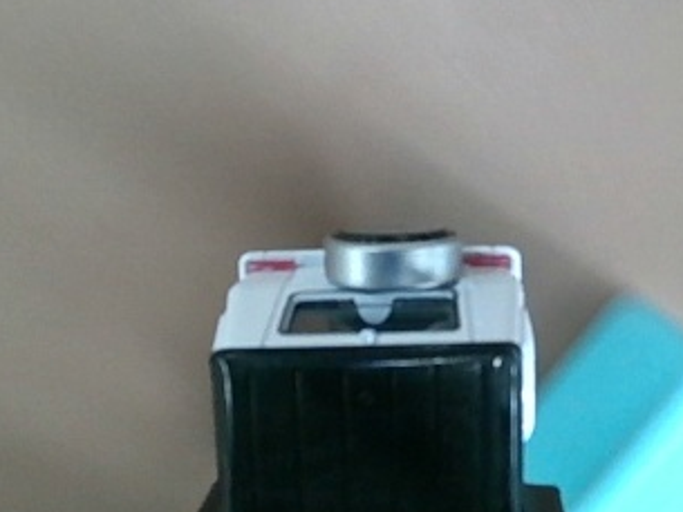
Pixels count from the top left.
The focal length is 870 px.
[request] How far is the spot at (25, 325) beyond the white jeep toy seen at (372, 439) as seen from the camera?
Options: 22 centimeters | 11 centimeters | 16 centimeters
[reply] 22 centimeters
